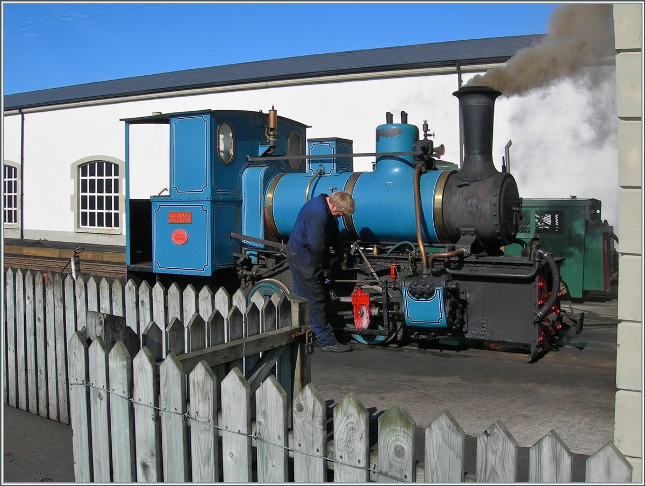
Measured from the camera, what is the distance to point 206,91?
16078mm

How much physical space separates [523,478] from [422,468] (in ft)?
5.52

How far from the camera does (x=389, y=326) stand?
259 inches

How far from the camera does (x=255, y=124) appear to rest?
26.7 ft

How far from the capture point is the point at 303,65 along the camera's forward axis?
16.5m

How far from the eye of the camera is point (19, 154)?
65.3 ft

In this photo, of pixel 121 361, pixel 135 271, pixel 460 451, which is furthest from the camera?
pixel 135 271

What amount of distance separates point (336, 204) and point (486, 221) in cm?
153

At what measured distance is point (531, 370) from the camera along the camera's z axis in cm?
600

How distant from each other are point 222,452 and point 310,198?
4.81m

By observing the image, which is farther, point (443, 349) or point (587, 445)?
point (443, 349)

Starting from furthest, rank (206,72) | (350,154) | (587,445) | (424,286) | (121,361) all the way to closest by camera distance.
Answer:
(206,72) > (350,154) > (424,286) > (587,445) > (121,361)

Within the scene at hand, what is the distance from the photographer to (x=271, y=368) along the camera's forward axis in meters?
3.45

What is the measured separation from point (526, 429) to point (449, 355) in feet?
7.64

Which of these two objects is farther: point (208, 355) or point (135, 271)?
point (135, 271)

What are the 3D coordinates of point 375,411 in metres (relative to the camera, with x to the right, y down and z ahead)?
(0.42, 1.32, 4.77)

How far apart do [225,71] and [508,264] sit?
1408 cm

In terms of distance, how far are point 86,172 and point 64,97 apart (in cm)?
352

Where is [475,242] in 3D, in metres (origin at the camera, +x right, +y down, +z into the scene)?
(1.60, -0.01, 6.38)

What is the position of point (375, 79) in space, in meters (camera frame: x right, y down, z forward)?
(1.19, -3.68, 13.73)

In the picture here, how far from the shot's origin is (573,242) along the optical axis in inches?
396

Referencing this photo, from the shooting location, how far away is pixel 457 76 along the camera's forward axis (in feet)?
41.8

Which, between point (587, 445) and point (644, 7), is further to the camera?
point (587, 445)
